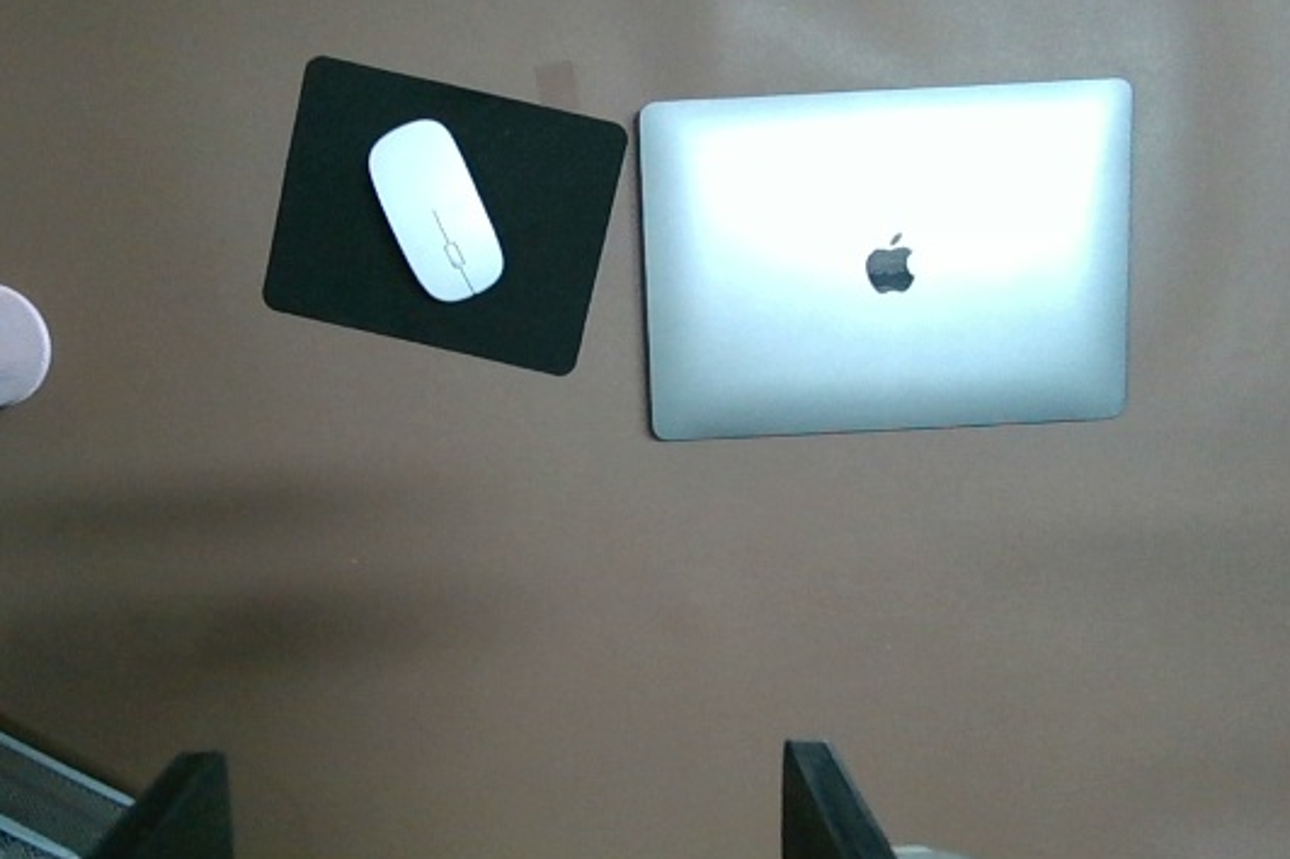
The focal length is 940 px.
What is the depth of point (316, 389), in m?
0.61
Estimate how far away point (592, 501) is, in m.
0.62
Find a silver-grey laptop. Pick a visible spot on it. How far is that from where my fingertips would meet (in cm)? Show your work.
Where the fingertips would meet: at (511, 766), depth ~ 16.4 cm
Silver-grey laptop: at (905, 256), depth ~ 58.7 cm
Ahead = object depth - fingertip depth = 58.7 - 16.4 = 42.3 cm
Right of the fingertips ~ 22.1 cm
Down from the fingertips ~ -15.9 cm
Total distance = sqrt(ahead**2 + right**2 + down**2) = sqrt(42.3**2 + 22.1**2 + (-15.9)**2) = 50.3 cm
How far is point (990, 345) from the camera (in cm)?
59.4
